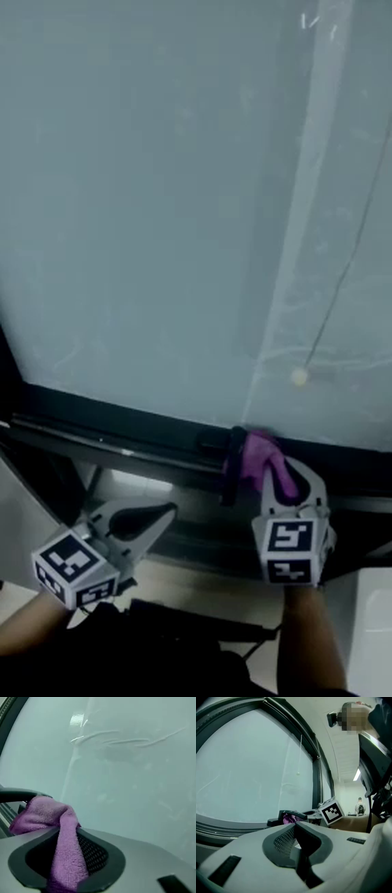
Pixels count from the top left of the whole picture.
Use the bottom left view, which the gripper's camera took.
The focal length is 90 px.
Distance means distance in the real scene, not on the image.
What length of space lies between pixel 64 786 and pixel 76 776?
32mm

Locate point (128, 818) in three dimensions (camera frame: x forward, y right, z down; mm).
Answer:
(155, 53, 39)

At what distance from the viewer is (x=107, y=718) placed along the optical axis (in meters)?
0.16

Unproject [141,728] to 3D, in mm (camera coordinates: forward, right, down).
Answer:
(147, 93, -123)

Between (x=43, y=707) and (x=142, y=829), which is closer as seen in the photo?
(x=142, y=829)

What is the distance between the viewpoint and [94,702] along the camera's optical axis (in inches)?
6.23

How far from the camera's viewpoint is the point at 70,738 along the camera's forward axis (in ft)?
0.55

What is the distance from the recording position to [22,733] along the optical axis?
19.8cm

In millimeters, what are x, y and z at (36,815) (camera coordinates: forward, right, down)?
(97, -78, 30)

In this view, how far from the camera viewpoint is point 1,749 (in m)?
0.21

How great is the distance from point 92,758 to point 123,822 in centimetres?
12.6

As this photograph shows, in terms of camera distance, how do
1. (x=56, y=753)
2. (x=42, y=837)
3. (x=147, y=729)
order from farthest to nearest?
(x=56, y=753)
(x=147, y=729)
(x=42, y=837)

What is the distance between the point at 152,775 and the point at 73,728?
0.624ft

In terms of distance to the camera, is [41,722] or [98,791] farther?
[41,722]

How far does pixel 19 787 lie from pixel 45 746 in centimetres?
14.0

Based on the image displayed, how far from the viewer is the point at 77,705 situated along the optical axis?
0.543ft

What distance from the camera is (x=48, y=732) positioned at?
7.03 inches

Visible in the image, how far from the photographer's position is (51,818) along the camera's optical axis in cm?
10.3

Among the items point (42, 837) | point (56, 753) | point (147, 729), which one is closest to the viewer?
point (42, 837)

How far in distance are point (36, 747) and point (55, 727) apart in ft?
0.26

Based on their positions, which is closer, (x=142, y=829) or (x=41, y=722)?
(x=142, y=829)

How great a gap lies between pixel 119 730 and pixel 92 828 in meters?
0.19

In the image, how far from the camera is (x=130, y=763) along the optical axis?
0.503ft
